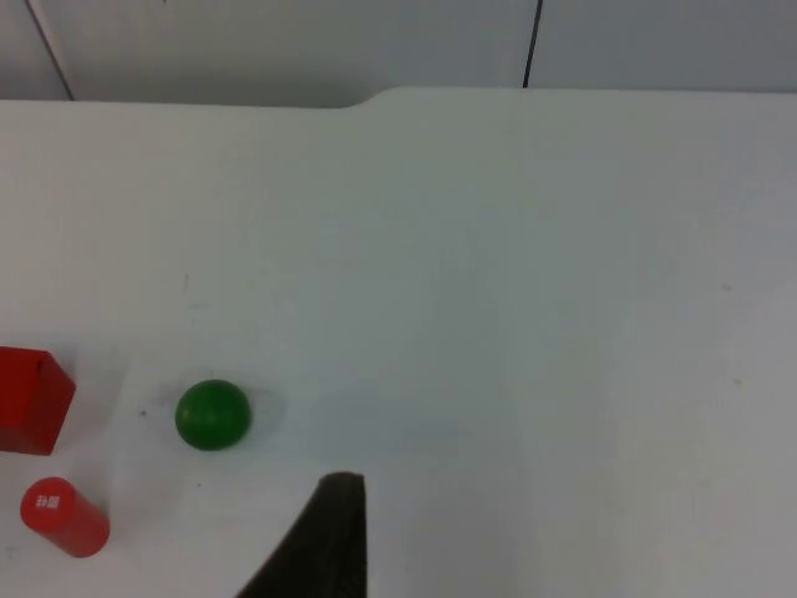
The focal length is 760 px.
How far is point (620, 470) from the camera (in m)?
0.48
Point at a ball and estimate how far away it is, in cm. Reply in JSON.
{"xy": [212, 416], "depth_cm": 45.7}
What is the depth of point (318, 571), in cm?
8.5
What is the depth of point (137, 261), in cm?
56.4
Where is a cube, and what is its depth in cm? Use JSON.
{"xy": [26, 401], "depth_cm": 44.5}
